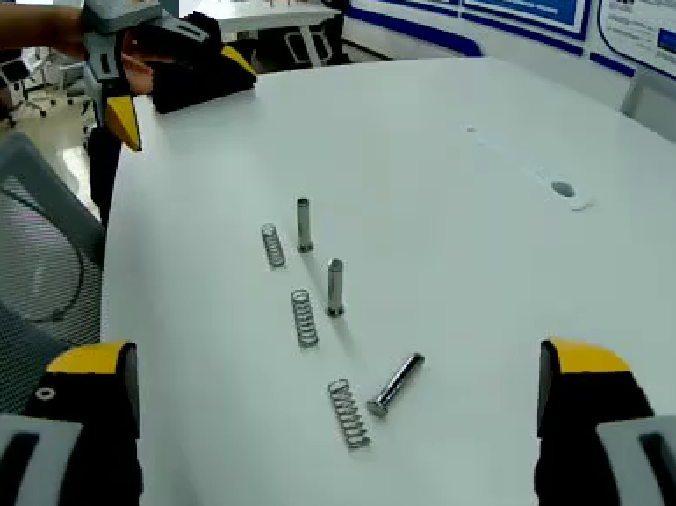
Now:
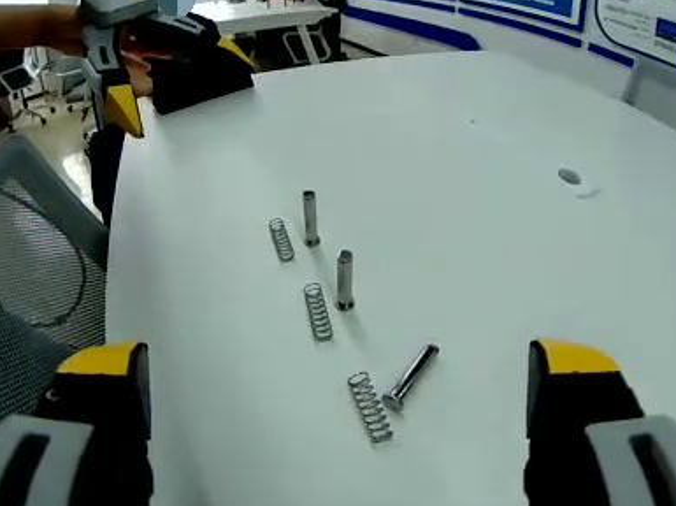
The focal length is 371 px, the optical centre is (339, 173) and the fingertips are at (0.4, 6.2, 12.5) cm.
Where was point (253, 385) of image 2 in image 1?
[240, 388]
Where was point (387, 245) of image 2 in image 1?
[378, 253]
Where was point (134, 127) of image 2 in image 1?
[132, 139]
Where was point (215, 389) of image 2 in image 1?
[204, 390]
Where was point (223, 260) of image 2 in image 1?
[216, 264]
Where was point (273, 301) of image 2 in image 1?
[262, 305]
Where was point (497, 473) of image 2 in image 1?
[486, 478]
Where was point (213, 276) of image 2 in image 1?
[205, 280]
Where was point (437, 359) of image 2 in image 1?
[422, 368]
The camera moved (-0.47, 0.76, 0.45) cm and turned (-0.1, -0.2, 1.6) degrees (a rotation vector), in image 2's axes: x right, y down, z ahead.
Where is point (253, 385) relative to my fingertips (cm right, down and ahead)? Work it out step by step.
Same point in image 1: (240, 388)
Lens distortion: too large to triangulate
Estimated depth ≈ 23.1 cm
Right of the camera ≈ -6.2 cm
Down from the camera ≈ 15.2 cm
Offset = (right, down, depth) − fingertips = (-6.2, 15.2, 23.1) − (0.4, 6.2, 12.5) = (-6.6, 9.0, 10.6) cm
Between the fingers? no
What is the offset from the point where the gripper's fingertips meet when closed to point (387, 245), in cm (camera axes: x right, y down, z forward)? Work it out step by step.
Same point in image 1: (378, 253)
Lens distortion: small
With the camera's turn undone = (378, 253) rotated by (0.1, 0.2, -1.6) degrees = (382, 251)
Parallax in y = 251 − 245 = 6 px, too small to triangulate
Estimated depth ≈ 36.7 cm
Right of the camera = (x − centre x) × depth ÷ focal length = (387 − 339) × 36.7 ÷ 371 = 4.7 cm
Down from the camera = (y − centre y) × depth ÷ focal length = (245 − 173) × 36.7 ÷ 371 = 7.1 cm
Offset = (right, down, depth) − fingertips = (4.7, 7.1, 36.7) − (0.4, 6.2, 12.5) = (4.3, 0.9, 24.2) cm
Between the fingers? no
